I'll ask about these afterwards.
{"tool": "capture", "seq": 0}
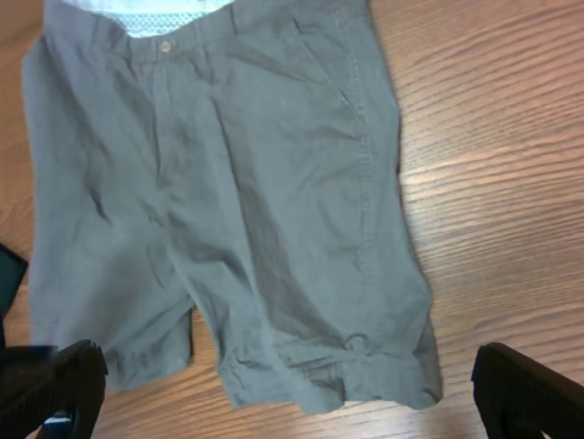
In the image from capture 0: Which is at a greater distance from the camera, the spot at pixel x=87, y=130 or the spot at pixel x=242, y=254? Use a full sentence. Between the spot at pixel x=87, y=130 and the spot at pixel x=242, y=254, the greater distance from the camera belongs to the spot at pixel x=87, y=130.
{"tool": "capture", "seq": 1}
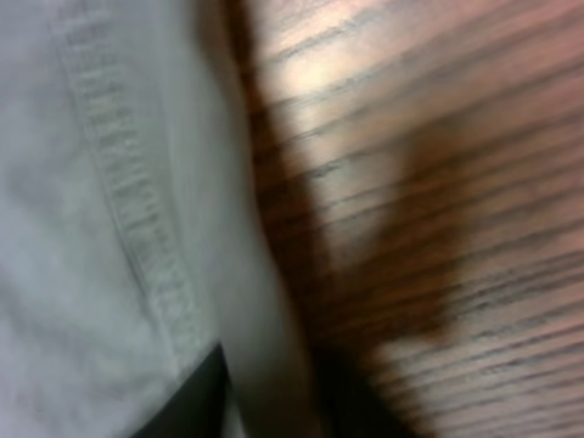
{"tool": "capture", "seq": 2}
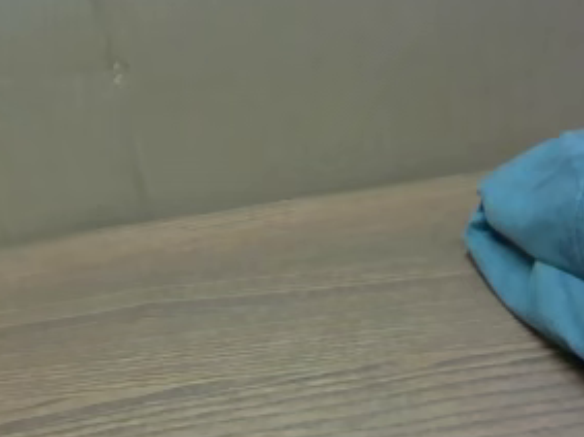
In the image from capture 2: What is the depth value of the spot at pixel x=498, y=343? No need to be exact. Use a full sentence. Measured from the camera, the spot at pixel x=498, y=343 is 413 millimetres away.
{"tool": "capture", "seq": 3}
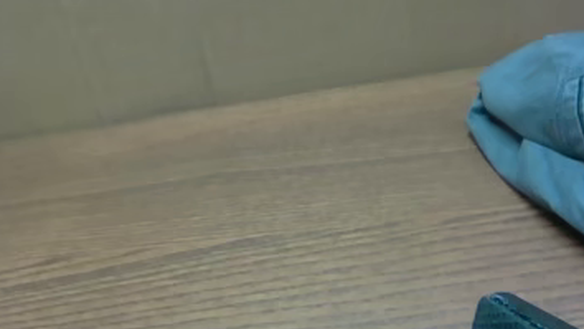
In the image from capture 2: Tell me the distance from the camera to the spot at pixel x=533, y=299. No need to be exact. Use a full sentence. The camera is separated from the spot at pixel x=533, y=299 by 416 millimetres.
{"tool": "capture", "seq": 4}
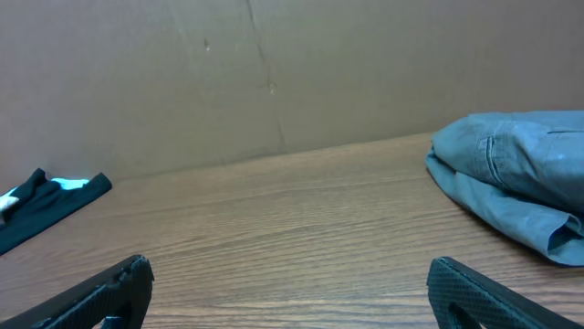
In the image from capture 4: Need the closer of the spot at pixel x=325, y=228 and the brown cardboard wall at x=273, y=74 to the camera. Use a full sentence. For the spot at pixel x=325, y=228 versus the brown cardboard wall at x=273, y=74, closer to the camera is the spot at pixel x=325, y=228.
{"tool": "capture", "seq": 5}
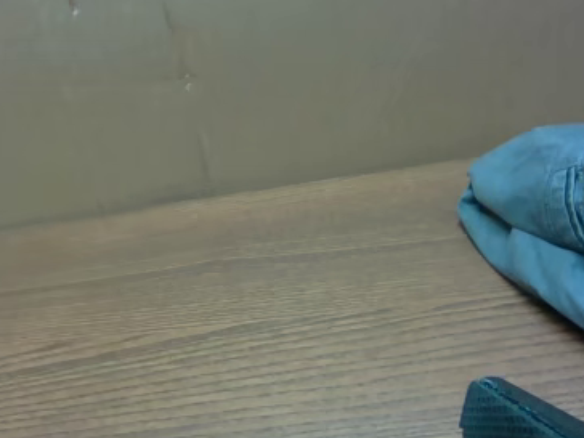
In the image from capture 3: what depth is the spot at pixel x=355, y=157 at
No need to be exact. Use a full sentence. The distance between the lens and the spot at pixel x=355, y=157 is 494 millimetres.
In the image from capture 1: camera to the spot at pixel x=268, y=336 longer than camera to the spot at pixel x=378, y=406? Yep
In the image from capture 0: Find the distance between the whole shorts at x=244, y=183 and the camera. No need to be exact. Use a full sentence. From where the picture was taken, the whole shorts at x=244, y=183 are about 478 millimetres away.
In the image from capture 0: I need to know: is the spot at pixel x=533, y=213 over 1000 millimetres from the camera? Nope
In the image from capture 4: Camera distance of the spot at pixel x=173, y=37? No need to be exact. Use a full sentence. From the look of it, the spot at pixel x=173, y=37 is 566 millimetres from the camera.
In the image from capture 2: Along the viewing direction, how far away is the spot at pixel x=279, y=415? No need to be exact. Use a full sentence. Along the camera's viewing axis, the spot at pixel x=279, y=415 is 372 millimetres out.
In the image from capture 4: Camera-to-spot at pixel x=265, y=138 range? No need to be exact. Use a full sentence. The depth of the spot at pixel x=265, y=138 is 648 millimetres.
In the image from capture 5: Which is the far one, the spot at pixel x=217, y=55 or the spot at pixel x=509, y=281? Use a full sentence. Measured from the camera, the farther of the spot at pixel x=217, y=55 and the spot at pixel x=509, y=281 is the spot at pixel x=217, y=55.
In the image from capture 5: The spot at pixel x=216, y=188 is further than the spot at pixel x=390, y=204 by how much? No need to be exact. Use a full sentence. The distance from the camera to the spot at pixel x=216, y=188 minus the distance to the spot at pixel x=390, y=204 comes out to 94 millimetres.
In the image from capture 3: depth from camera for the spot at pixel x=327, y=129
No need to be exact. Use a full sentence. The spot at pixel x=327, y=129 sits 545 millimetres from the camera.
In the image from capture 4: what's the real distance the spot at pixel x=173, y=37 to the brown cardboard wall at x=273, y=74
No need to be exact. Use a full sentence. Measured in 3D, the distance from the spot at pixel x=173, y=37 to the brown cardboard wall at x=273, y=74 is 204 millimetres.
